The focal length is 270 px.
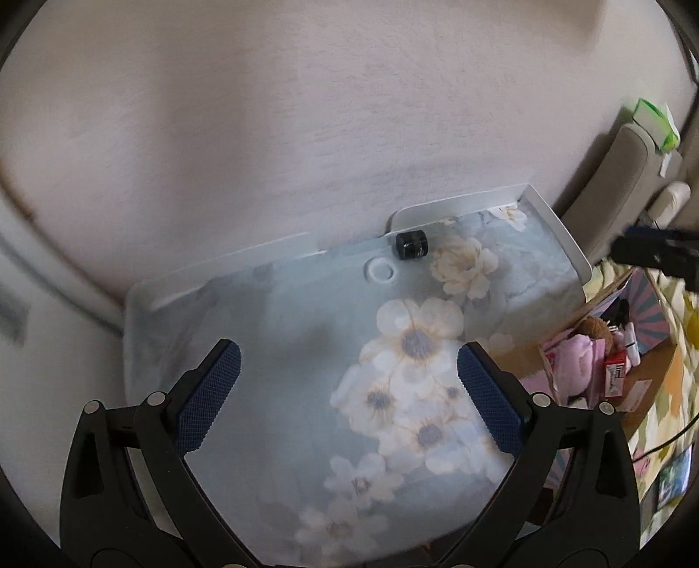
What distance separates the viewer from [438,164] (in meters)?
0.268

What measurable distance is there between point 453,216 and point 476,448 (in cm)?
28.2

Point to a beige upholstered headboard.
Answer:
(611, 183)

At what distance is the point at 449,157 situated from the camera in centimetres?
26.2

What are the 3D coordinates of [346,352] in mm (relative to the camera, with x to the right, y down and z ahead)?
(-3, 77, 258)

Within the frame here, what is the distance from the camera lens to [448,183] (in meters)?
0.295

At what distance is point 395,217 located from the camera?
31.1 centimetres

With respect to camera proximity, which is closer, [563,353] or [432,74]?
[432,74]

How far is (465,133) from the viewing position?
0.240 m

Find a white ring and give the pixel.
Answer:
(381,271)

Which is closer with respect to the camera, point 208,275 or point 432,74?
point 432,74

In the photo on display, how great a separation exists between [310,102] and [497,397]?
0.719 ft

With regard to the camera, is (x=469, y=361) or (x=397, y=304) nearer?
(x=469, y=361)

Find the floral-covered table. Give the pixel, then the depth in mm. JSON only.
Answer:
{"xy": [306, 349], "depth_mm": 260}

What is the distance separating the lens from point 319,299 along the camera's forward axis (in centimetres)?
28.6

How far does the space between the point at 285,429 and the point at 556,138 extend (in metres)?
0.513

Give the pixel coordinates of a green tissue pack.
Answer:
[655, 122]

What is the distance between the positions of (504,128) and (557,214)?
0.371 metres

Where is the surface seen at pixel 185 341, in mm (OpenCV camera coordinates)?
(-188, 77, 261)

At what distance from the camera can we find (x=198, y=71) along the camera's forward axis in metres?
0.126

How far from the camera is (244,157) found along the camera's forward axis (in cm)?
20.0
